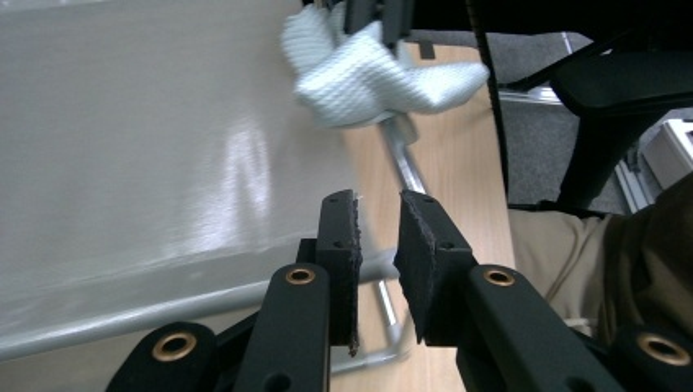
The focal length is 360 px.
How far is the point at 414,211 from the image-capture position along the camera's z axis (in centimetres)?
9.6

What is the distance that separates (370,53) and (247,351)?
0.128 meters

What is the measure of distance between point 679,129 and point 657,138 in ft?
0.180

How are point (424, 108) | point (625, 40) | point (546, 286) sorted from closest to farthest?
point (424, 108), point (546, 286), point (625, 40)

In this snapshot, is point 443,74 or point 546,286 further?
point 546,286

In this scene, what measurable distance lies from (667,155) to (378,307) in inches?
50.03

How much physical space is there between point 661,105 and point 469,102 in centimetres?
21.1

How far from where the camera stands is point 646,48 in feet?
3.590

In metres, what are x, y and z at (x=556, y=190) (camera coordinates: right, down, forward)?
(0.675, -0.019, 1.135)

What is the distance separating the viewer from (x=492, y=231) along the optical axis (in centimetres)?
35.6

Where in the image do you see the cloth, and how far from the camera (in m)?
(376, 77), 0.150 m

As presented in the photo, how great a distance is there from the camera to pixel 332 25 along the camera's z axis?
17.6 cm

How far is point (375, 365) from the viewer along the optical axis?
0.289 metres

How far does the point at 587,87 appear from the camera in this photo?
41.8cm

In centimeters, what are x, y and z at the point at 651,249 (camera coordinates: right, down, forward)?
(32.1, 5.6, 37.0)

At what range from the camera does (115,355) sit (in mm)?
297

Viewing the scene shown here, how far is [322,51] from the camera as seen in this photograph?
0.175 meters

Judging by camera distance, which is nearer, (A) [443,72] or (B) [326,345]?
(B) [326,345]
